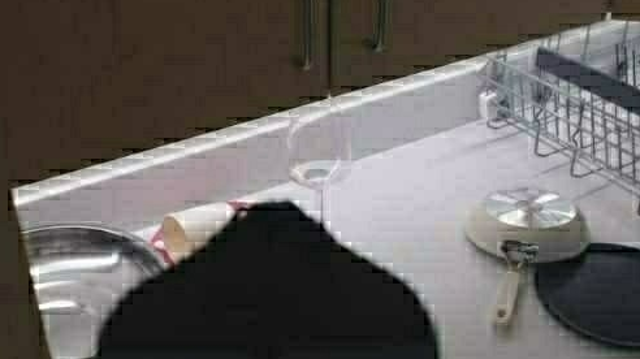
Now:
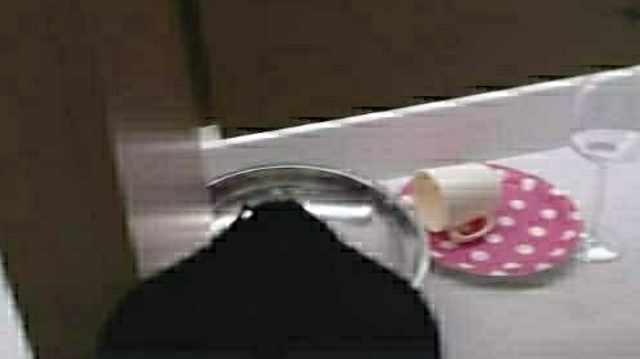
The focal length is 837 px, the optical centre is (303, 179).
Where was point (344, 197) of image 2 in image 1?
[94, 249]
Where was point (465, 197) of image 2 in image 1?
[206, 234]
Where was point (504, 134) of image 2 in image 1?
[241, 173]
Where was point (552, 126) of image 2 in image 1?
[283, 161]
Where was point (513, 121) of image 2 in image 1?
[247, 161]
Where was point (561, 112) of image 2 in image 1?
[289, 147]
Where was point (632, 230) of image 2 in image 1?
[360, 243]
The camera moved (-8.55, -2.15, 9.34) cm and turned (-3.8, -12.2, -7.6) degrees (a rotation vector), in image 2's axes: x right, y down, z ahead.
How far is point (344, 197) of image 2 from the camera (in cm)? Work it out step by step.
In image 1: (94, 249)
Lens distortion: small
Corrected for the turn = (94, 249) rotated by (3.8, 12.2, 7.6) degrees = (273, 176)
Disparity in x = 273 - 344 = -71 px
Pixels from centre = 273 - 303 = -30 px
Depth = (focal length · move right - pixels from centre · move ahead) / disparity = (837 · (-8.55) - (-30) · 9.34) / (-71) = (-7156.35 - (-280.2)) / (-71) = -6876.15 / (-71) = 96.8 cm
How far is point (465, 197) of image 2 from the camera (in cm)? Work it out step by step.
In image 1: (206, 234)
Lens distortion: small
Corrected for the turn = (206, 234) rotated by (3.8, 12.2, 7.6) degrees = (382, 177)
Disparity in x = 382 - 465 = -83 px
Pixels from centre = 382 - 303 = 79 px
Depth = (focal length · move right - pixels from centre · move ahead) / disparity = (837 · (-8.55) - 79 · 9.34) / (-83) = (-7156.35 - 737.86) / (-83) = -7894.21 / (-83) = 95.1 cm
